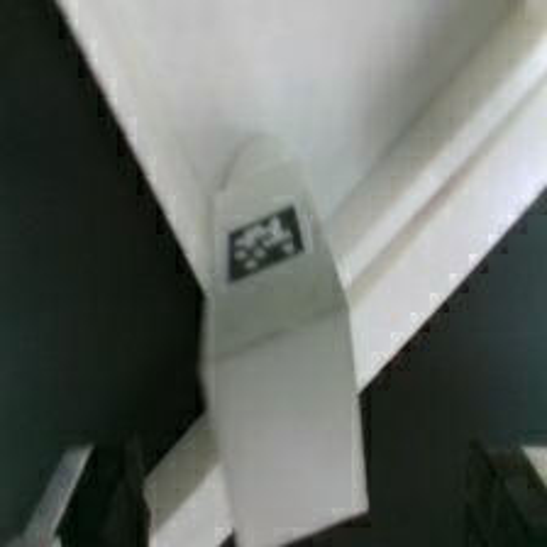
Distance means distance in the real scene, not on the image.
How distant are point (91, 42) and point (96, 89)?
32 mm

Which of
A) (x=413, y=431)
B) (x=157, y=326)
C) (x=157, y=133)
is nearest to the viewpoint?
(x=157, y=133)

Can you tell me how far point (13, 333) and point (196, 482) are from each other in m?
0.088

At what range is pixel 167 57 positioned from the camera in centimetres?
14.7

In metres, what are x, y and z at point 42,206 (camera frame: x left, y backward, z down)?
(0.095, -0.156, -0.014)

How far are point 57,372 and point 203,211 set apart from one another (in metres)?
0.083

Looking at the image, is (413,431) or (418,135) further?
(413,431)

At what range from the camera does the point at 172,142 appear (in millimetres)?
146

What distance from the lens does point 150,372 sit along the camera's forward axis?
0.585 feet

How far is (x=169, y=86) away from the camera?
14.9cm

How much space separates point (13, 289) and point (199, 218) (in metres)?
0.087

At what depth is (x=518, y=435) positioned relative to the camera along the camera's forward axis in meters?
0.208

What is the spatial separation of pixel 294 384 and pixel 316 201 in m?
0.092

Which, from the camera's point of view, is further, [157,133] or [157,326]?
[157,326]

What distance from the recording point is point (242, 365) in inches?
3.05

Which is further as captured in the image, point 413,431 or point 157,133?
point 413,431

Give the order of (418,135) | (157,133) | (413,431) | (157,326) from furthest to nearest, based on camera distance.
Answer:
(413,431) > (157,326) > (418,135) > (157,133)

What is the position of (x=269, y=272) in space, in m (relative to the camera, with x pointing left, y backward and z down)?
(0.002, -0.094, 0.000)

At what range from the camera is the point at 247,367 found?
7.8 centimetres

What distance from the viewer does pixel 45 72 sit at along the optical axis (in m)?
0.144

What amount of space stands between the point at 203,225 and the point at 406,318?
8.1 cm

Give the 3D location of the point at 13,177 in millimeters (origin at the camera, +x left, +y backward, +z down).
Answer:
(104, -152, -20)

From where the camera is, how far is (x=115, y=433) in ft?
0.605
